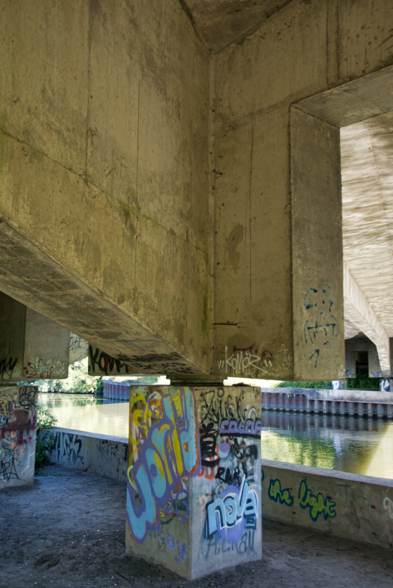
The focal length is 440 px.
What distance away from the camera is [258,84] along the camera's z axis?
519 cm

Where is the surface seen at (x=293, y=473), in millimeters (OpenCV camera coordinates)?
(1586, 2936, 7141)

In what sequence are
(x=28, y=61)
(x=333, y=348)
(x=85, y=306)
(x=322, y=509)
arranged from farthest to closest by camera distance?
(x=322, y=509)
(x=333, y=348)
(x=85, y=306)
(x=28, y=61)

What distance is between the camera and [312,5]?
4.80 m

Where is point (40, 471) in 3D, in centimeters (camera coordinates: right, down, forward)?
(-387, 442, 1084)

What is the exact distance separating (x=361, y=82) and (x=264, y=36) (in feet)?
5.23

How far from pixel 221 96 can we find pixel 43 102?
112 inches

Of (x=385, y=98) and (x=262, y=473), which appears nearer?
(x=385, y=98)

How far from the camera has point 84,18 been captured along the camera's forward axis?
3869mm

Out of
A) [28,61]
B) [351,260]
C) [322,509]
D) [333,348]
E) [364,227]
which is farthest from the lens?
[351,260]

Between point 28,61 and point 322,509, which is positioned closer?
point 28,61

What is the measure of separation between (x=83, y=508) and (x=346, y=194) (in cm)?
852

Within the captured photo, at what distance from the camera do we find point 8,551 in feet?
19.5

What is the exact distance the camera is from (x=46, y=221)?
10.9ft

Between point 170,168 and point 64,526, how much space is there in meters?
5.70

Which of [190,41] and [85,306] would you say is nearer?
[85,306]

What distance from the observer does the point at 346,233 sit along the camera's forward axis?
41.0ft

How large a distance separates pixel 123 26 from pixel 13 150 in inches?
84.4

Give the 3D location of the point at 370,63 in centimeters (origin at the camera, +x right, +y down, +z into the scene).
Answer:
(168, -222, 420)

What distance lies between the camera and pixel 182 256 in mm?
4938

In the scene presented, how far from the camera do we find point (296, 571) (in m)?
5.27

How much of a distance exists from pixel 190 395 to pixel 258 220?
222cm

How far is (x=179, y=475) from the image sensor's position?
5.15 meters
